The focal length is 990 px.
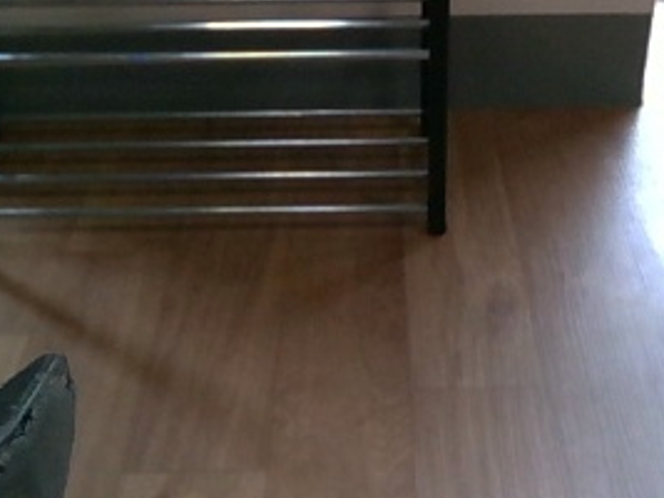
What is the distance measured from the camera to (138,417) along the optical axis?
2.602ft

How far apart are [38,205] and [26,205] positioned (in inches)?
0.50

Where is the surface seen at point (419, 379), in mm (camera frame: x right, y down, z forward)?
(71, 104, 806)

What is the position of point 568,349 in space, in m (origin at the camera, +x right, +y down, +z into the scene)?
(0.197, 0.084, 0.824)

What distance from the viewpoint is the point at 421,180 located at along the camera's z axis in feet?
3.365

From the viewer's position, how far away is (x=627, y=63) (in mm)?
1097

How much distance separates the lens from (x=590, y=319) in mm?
850

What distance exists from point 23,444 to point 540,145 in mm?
1031

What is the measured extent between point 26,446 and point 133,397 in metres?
0.739

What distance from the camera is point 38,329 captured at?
34.42 inches

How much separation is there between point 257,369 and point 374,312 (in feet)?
0.383

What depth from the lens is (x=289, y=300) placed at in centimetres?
89.2

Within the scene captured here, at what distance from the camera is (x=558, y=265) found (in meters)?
0.911

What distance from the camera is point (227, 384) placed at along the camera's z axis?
81.4 cm

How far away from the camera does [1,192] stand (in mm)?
1038

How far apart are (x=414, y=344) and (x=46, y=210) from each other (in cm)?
40.0

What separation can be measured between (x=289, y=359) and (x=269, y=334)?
0.120 ft

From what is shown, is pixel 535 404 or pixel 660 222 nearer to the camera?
pixel 535 404

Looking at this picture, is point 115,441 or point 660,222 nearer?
point 115,441

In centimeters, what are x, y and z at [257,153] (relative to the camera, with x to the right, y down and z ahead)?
(-8.0, -10.5, 108.1)
